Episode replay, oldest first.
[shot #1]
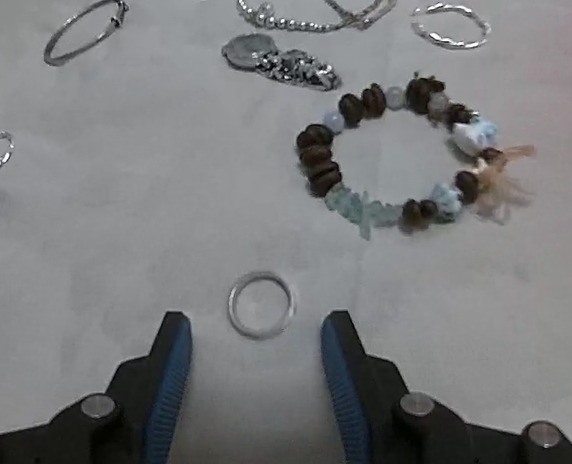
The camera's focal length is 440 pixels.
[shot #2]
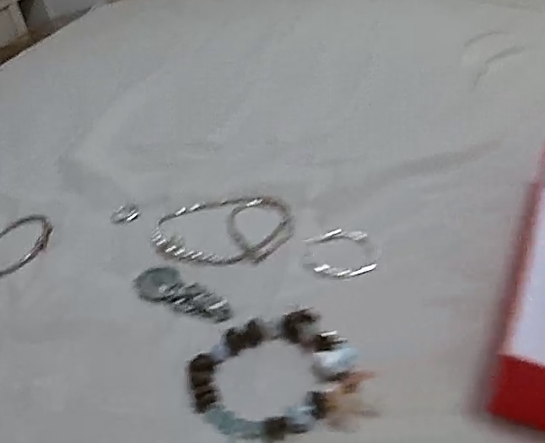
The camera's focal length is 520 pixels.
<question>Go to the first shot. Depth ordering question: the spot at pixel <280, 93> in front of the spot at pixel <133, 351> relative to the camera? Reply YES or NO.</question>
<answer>NO</answer>
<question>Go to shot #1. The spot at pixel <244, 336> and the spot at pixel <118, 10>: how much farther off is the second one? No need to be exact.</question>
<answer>130 millimeters</answer>
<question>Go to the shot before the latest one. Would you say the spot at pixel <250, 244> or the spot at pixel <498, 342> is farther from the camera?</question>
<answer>the spot at pixel <250, 244></answer>
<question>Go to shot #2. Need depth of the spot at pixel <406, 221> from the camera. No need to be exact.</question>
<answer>302 millimeters</answer>
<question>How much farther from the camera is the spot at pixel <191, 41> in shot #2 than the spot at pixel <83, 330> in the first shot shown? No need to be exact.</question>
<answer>605 millimeters</answer>
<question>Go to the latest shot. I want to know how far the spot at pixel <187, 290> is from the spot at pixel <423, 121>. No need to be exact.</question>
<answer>254 millimeters</answer>
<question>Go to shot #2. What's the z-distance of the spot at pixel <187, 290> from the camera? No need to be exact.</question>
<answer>272 millimeters</answer>
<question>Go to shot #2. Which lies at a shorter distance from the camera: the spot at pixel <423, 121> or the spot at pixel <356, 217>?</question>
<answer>the spot at pixel <356, 217></answer>
